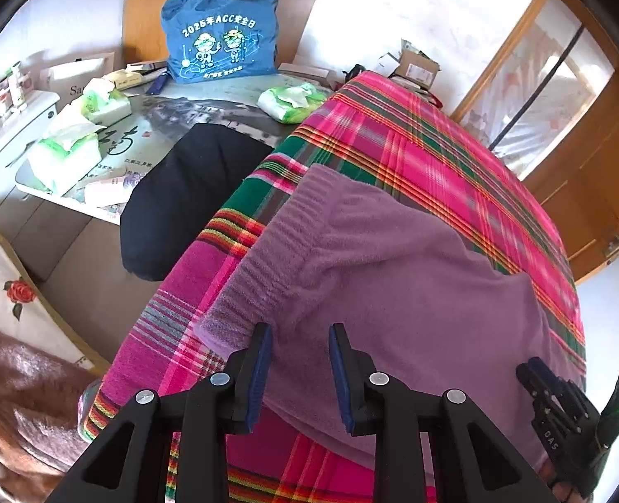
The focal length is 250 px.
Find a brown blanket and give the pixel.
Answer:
(6,393)

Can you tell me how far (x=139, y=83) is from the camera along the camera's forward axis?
1.558ft

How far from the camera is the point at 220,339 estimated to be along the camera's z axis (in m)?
0.129

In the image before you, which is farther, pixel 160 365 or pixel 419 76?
pixel 419 76

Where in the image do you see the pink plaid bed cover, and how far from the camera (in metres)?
(427, 145), 0.392 metres

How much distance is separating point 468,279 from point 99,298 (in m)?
1.139

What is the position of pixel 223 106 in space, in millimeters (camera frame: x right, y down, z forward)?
(-198, -345, 510)

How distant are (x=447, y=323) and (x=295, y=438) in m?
0.143

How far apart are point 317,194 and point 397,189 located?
14.3cm

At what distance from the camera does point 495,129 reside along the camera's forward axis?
146.9 centimetres

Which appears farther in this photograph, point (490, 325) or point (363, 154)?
point (363, 154)

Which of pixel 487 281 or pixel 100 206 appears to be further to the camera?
pixel 100 206

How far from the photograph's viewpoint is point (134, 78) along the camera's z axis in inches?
17.92

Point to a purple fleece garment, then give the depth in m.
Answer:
[386,269], 0.181 m

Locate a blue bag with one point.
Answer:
(221, 35)

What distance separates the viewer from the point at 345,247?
0.173 metres

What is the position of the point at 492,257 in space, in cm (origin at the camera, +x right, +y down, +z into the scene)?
(26.1, 0.4, 29.7)

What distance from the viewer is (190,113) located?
467 millimetres

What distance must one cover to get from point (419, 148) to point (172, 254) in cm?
40.4

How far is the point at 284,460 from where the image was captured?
4.63 inches

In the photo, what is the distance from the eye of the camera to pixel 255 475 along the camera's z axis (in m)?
0.108

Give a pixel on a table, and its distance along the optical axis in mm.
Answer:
[172, 100], 482 mm
